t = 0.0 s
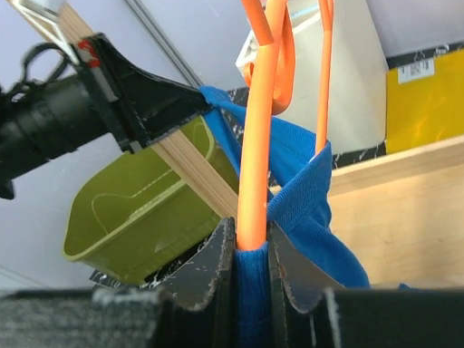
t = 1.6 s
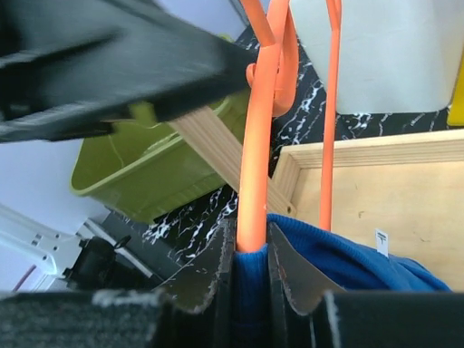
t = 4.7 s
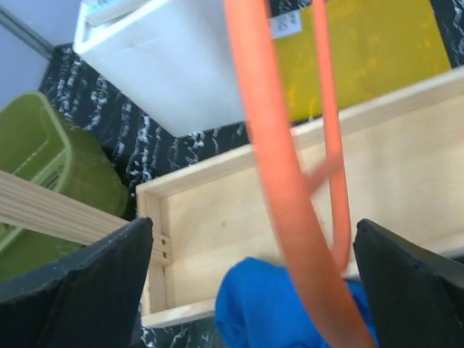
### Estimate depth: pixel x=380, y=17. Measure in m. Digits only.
0.623

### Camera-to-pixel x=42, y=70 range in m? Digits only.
1.015

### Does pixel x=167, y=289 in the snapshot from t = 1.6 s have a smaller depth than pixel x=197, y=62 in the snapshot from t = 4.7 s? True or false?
true

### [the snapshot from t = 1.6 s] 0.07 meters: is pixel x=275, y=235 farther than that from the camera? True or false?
true

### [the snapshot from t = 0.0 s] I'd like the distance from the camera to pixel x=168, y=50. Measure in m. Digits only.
1.123

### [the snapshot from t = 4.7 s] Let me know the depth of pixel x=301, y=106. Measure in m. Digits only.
0.621

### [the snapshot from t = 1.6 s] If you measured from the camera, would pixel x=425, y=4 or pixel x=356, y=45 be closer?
pixel x=425, y=4

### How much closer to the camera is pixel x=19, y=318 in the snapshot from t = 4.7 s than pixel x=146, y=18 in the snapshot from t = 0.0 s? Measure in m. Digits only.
0.994

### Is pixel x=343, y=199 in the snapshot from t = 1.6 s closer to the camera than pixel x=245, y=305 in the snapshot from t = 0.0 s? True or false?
false

